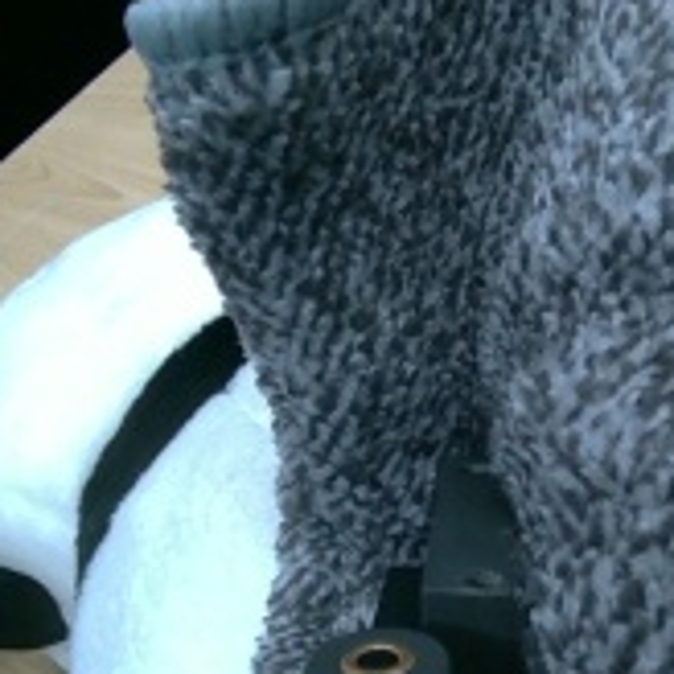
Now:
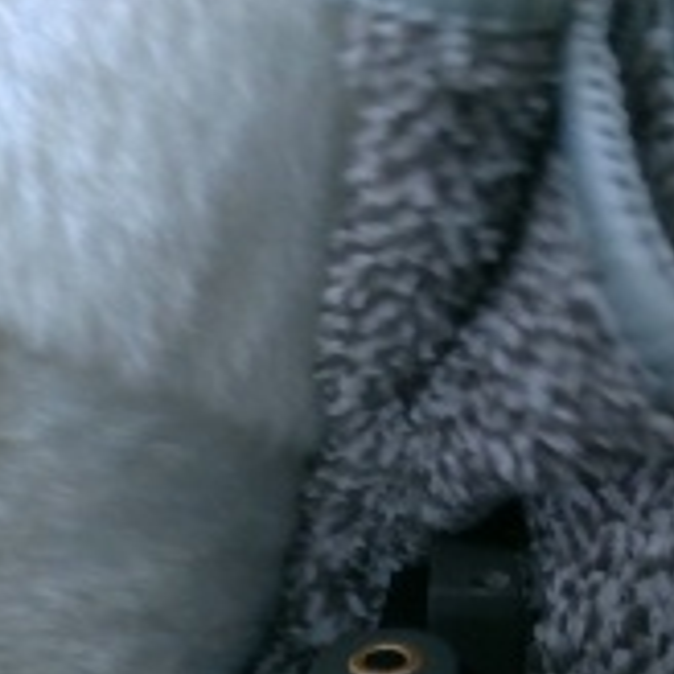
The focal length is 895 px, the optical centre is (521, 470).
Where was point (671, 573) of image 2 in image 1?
moved
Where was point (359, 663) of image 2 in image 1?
on the gripper
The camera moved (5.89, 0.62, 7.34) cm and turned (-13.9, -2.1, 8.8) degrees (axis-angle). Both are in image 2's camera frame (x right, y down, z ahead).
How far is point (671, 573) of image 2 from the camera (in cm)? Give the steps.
Match in image 1: it moved, so can't triangulate
Estimated depth ~ 7.5 cm
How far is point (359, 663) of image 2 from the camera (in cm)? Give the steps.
Match in image 1: it moves with the camera, so can't triangulate
Estimated depth ~ 7.3 cm
